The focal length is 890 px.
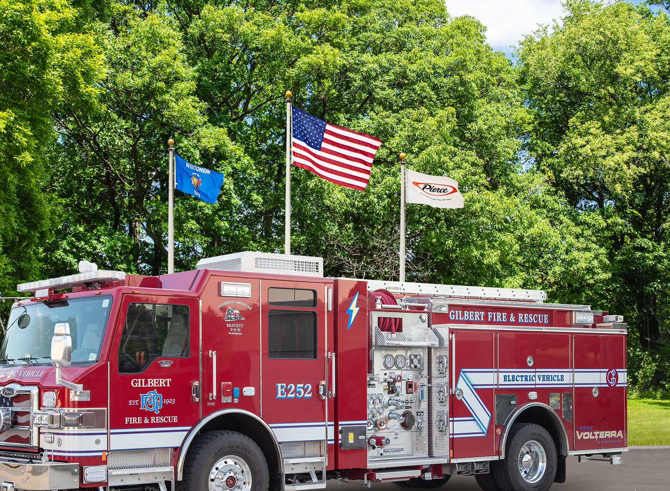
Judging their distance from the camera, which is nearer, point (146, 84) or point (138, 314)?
point (138, 314)

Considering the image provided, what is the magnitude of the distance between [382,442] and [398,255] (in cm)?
2202

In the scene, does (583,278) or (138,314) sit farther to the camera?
(583,278)

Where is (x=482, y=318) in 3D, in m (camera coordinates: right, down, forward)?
(2.13, 1.06, 12.92)

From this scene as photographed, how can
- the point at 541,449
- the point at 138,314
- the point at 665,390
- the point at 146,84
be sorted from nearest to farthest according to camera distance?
the point at 138,314, the point at 541,449, the point at 146,84, the point at 665,390

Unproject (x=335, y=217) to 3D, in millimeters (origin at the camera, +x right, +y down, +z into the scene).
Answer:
(-9, -1015, 32321)

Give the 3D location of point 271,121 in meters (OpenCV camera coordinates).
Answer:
(-2.51, -4.89, 34.97)

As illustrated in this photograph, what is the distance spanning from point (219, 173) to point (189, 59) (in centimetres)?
1499

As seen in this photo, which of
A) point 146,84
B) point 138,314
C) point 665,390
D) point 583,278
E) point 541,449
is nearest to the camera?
point 138,314

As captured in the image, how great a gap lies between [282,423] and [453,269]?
79.4 ft

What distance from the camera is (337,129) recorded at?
64.7 feet

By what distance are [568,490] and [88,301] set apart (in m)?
8.44

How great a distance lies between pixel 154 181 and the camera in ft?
106

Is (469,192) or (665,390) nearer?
(469,192)

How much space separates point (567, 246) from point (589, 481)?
81.1 feet

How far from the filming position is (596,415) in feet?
46.0

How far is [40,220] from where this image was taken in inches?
1067

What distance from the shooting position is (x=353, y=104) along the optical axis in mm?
35883

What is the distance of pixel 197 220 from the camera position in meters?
30.6

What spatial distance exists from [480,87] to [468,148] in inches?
142

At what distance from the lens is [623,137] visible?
139 feet

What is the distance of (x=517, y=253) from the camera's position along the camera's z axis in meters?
35.3

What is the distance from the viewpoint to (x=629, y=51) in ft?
144
